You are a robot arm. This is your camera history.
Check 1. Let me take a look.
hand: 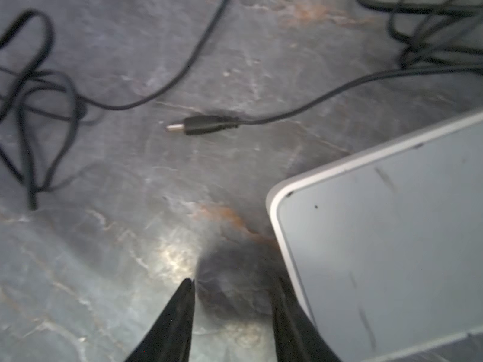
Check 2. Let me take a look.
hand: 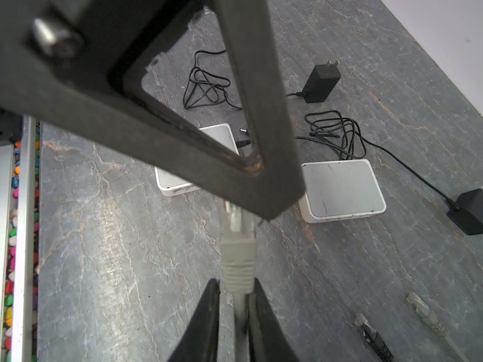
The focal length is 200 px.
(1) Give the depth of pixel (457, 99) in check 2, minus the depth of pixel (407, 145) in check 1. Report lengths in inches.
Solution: 11.9 inches.
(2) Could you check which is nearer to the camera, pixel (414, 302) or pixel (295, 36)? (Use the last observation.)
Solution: Pixel (414, 302).
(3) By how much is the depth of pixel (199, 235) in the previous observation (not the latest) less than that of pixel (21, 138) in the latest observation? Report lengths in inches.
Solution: 5.7 inches.
